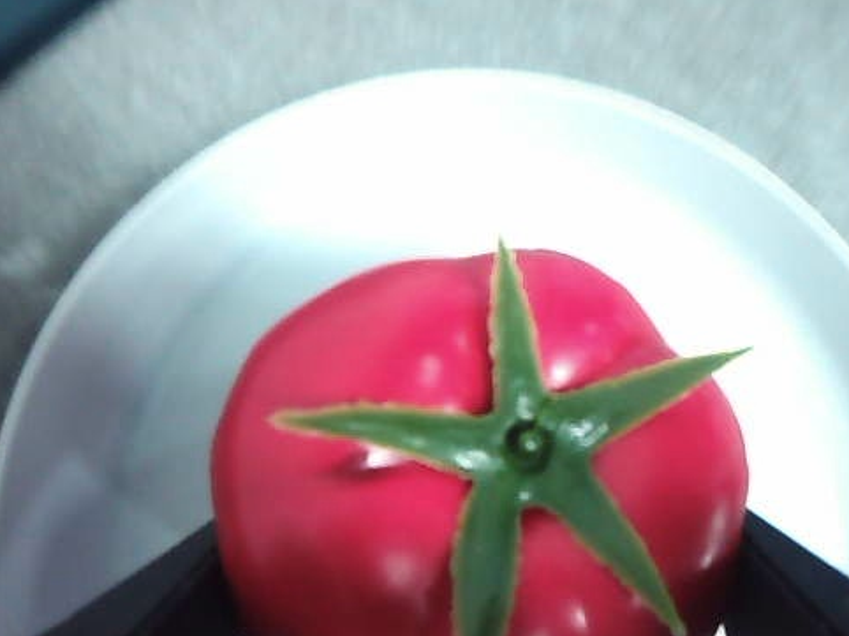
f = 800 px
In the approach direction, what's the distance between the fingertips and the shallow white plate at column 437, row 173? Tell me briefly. Still 84 mm.
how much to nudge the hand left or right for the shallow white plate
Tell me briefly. That's 12 mm left.
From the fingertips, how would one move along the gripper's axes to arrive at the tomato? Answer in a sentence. The move is 3 mm left, 13 mm up and 16 mm back.
